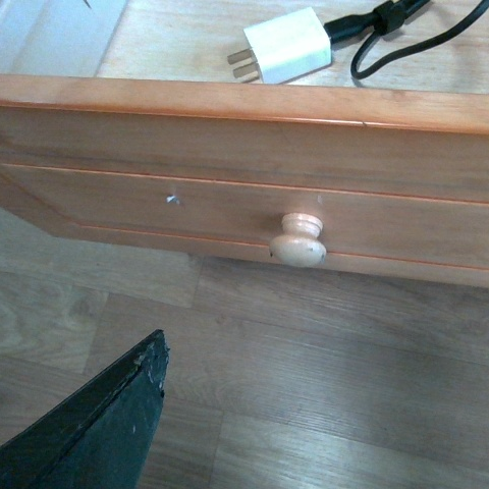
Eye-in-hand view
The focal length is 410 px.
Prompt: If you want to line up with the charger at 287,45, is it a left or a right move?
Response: left

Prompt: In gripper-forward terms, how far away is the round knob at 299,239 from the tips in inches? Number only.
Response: 2.9

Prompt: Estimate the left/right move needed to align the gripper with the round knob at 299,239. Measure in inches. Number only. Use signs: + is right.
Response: -0.2

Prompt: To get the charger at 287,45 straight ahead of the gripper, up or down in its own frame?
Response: up

